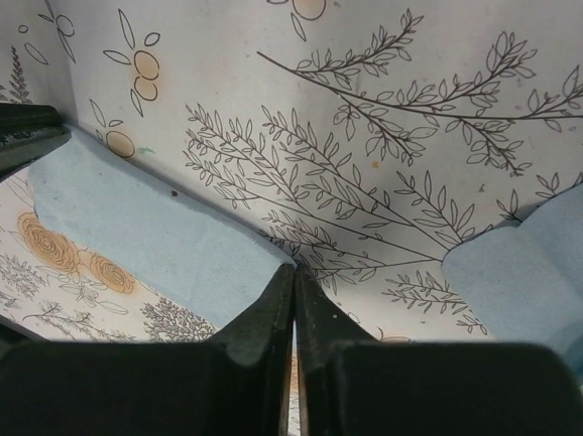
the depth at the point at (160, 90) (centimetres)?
13.0 cm.
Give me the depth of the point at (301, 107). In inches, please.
4.5 in.
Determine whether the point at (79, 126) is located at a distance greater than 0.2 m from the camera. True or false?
False.
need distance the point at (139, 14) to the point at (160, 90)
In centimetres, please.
2.2 cm.
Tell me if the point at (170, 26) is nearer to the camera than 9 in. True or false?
True.
